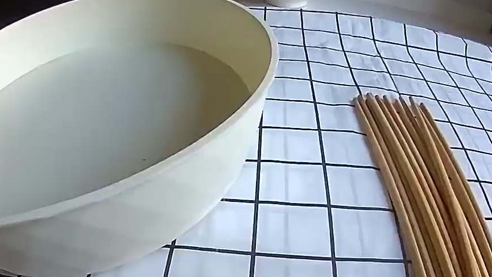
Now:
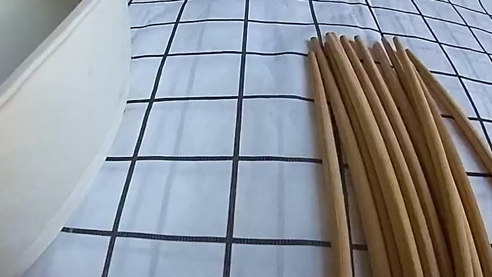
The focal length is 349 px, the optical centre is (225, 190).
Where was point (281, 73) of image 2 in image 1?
[341, 117]
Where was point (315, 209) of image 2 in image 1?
[373, 192]
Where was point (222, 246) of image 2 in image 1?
[325, 209]
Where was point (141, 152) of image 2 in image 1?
[263, 157]
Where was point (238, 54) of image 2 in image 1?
[311, 103]
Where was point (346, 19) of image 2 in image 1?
[376, 83]
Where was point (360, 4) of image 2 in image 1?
[383, 72]
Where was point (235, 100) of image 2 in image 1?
[316, 131]
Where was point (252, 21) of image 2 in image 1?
[315, 81]
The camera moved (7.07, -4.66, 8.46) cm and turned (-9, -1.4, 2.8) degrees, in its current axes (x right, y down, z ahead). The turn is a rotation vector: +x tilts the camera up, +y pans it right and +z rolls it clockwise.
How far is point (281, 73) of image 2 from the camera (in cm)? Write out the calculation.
In image 1: (341, 117)
Lens distortion: too large to triangulate
Depth by eye ~ 18.2 cm
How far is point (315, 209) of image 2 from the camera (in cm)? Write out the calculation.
In image 1: (373, 192)
Lens distortion: too large to triangulate
Depth by eye ~ 13.7 cm
